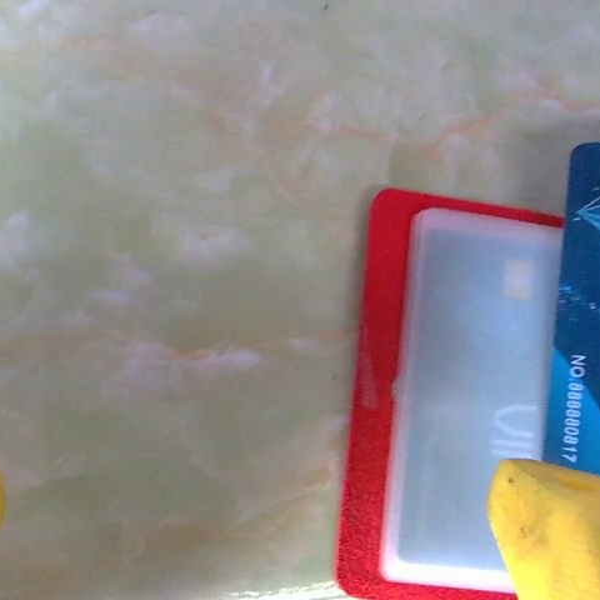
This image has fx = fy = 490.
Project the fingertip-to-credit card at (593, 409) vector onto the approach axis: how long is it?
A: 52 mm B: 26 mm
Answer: B
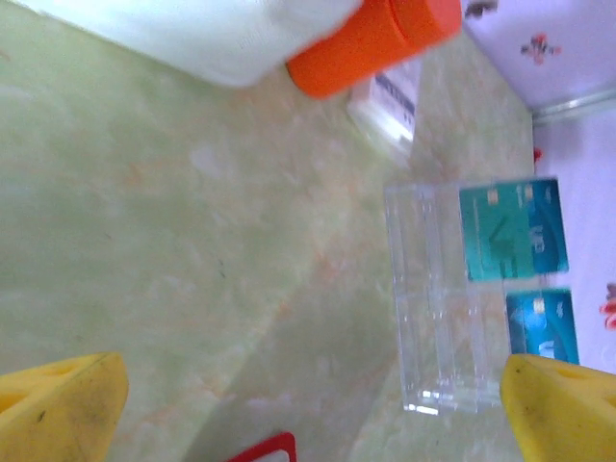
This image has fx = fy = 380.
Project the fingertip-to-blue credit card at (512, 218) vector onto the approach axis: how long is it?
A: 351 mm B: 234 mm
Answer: B
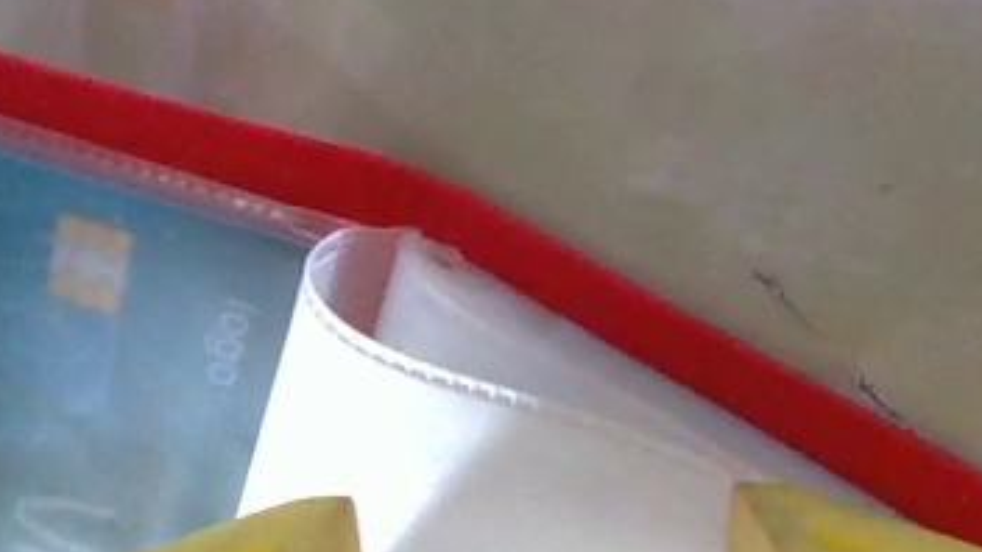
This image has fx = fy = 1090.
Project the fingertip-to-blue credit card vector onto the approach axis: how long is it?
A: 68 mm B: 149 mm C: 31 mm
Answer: C
